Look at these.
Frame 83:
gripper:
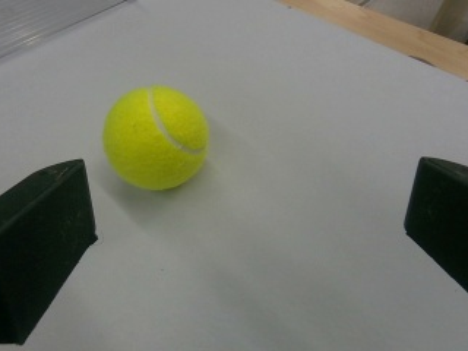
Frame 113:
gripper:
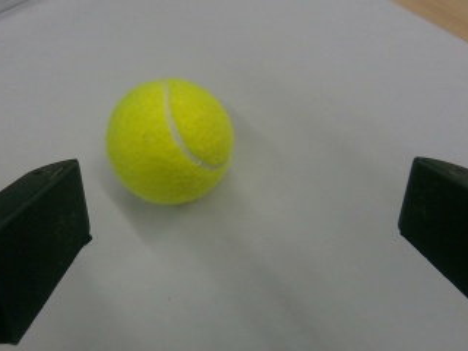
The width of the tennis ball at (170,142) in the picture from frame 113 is 0.06 meters.
